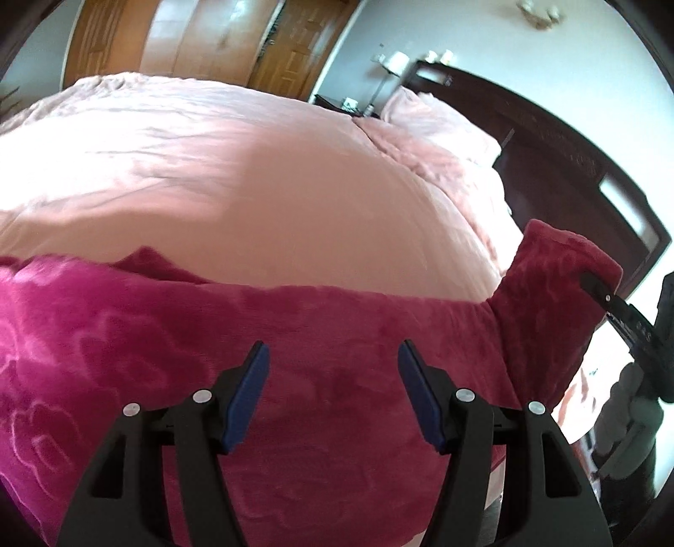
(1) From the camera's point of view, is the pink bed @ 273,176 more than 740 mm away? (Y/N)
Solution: N
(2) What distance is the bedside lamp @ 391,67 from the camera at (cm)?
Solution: ~131.6 cm
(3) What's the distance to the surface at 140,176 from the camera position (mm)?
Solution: ~238 mm
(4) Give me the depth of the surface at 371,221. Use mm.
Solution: ~378 mm
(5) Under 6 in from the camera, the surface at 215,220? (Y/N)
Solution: N
